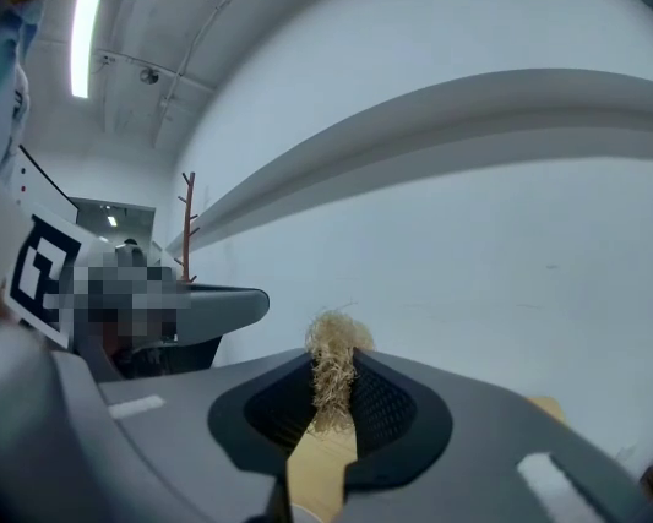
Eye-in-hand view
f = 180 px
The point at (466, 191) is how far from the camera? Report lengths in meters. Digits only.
0.368
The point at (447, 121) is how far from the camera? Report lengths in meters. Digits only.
0.366
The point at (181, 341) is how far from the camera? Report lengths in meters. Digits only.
0.091
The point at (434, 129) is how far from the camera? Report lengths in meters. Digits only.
0.397
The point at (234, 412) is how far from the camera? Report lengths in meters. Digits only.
0.045
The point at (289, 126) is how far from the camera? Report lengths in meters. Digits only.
0.542
